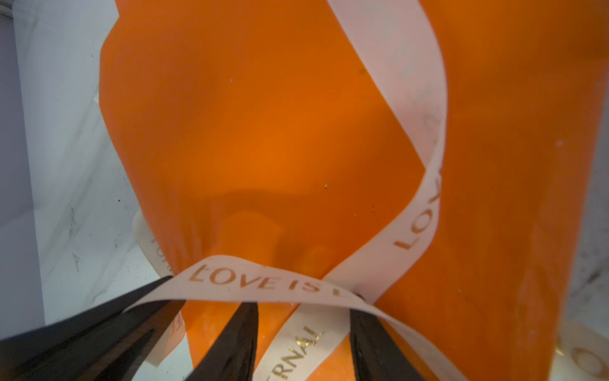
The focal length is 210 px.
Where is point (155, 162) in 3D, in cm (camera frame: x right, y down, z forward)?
(-9.7, -1.4, 14.3)

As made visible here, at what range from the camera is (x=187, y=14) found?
0.392 ft

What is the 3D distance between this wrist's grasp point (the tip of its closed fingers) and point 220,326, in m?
0.071

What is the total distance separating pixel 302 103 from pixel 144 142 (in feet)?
0.386

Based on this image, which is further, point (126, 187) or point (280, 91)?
point (126, 187)

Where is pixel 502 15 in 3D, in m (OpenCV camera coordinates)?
(0.062, -0.049, 0.066)

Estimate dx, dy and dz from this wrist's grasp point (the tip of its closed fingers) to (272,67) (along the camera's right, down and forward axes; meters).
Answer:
(-0.012, -0.102, 0.006)

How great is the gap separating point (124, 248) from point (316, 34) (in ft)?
0.970

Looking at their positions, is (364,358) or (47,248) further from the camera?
(47,248)

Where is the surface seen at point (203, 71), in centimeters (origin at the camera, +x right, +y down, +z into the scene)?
(-5.4, -5.8, 11.9)

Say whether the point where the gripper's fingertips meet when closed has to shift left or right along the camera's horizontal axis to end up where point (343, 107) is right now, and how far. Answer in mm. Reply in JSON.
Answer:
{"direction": "right", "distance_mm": 19}

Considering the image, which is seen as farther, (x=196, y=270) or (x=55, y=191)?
(x=55, y=191)

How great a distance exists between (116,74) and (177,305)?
0.511 ft

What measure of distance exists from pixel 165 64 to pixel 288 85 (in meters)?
0.088

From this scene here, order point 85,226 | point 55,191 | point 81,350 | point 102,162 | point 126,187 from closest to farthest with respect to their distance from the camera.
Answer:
point 81,350
point 126,187
point 102,162
point 85,226
point 55,191

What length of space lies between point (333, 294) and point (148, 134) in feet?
0.487

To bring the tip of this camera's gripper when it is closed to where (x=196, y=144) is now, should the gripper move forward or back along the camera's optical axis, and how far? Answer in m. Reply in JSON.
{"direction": "forward", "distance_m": 0.031}

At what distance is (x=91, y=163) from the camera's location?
0.282m

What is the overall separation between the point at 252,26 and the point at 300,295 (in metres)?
0.114

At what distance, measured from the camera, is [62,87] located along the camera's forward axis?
0.317 metres

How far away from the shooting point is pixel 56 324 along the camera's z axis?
7.0 centimetres

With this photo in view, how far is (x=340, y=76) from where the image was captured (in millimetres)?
89

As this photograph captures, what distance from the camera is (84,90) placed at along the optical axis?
0.932 feet

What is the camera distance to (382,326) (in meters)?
0.073

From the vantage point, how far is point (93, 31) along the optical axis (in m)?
0.269

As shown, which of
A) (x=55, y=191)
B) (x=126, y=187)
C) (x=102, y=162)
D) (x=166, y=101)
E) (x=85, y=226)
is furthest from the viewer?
(x=55, y=191)

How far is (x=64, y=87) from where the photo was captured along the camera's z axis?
0.313 metres
